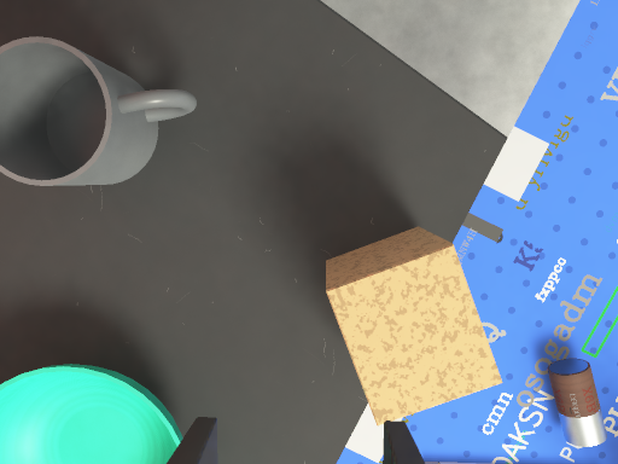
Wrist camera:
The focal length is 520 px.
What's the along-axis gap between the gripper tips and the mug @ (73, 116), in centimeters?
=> 20.3 cm
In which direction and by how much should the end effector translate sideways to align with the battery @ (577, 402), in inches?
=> right 6.7 in
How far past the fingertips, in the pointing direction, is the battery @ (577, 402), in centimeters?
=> 17.6 cm
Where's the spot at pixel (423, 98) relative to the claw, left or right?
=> right
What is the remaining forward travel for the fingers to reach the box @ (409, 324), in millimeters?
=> 104 mm
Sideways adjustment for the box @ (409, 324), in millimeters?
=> right 51 mm
